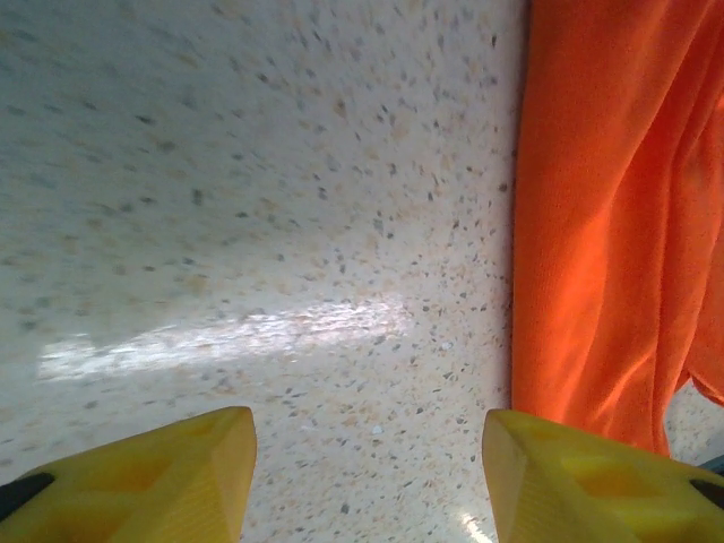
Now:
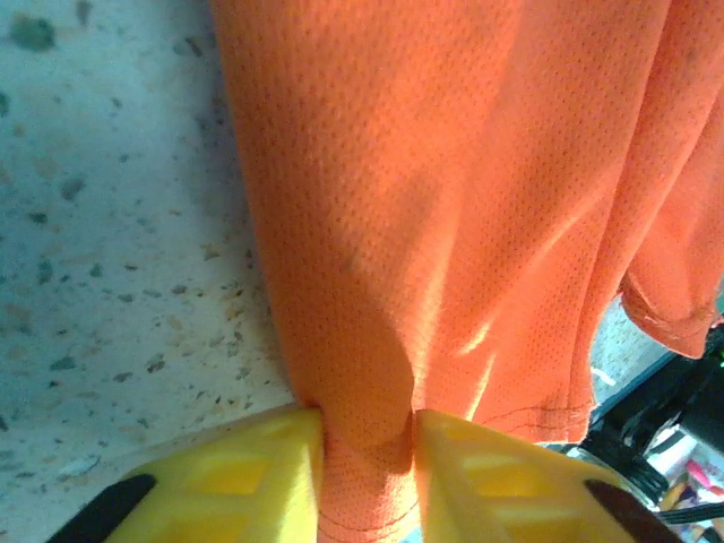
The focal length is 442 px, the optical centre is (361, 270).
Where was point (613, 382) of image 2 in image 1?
[686, 455]
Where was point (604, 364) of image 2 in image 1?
[679, 429]
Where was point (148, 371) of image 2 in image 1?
[481, 310]
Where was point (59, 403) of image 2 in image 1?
[455, 311]
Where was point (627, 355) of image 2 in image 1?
[696, 431]
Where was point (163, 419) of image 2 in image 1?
[475, 336]
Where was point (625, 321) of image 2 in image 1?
[692, 394]
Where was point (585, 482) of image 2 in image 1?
on the gripper
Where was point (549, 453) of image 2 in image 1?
on the gripper
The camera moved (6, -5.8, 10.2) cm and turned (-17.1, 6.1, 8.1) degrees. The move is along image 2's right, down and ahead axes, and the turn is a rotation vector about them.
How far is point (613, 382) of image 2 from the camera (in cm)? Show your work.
Match in image 1: (686, 455)
Lens distortion: small
With the camera's turn undone = (686, 455) rotated by (17.1, -6.1, -8.1) degrees = (614, 269)
Shift in y = 269 - 382 = -113 px
Pixels from centre = 269 - 270 = -1 px
Depth = (focal length * move down - pixels from centre * move ahead) / shift = (442 * (-5.8) - (-1) * 10.2) / (-113) = (-2563.6 - (-10.2)) / (-113) = -2553.4 / (-113) = 22.6 cm
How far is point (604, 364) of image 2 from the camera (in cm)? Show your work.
Match in image 1: (679, 429)
Lens distortion: small
With the camera's turn undone = (679, 429) rotated by (17.1, -6.1, -8.1) degrees = (609, 248)
Shift in y = 248 - 364 = -116 px
Pixels from centre = 248 - 270 = -22 px
Depth = (focal length * move down - pixels from centre * move ahead) / shift = (442 * (-5.8) - (-22) * 10.2) / (-116) = (-2563.6 - (-224.4)) / (-116) = -2339.2 / (-116) = 20.2 cm
